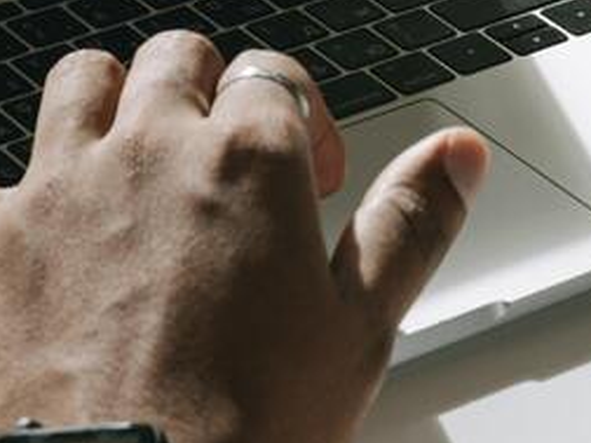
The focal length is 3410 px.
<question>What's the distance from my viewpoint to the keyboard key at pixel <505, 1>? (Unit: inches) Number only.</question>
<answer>36.7</answer>
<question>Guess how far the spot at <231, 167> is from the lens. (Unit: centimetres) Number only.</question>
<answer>76.2</answer>
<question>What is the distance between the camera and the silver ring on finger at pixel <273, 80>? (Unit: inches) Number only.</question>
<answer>31.2</answer>
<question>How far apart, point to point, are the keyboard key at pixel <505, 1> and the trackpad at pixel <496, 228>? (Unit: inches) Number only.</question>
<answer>4.2</answer>
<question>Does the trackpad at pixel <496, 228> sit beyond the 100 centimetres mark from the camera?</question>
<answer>no</answer>
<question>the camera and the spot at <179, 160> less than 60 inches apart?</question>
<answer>yes</answer>
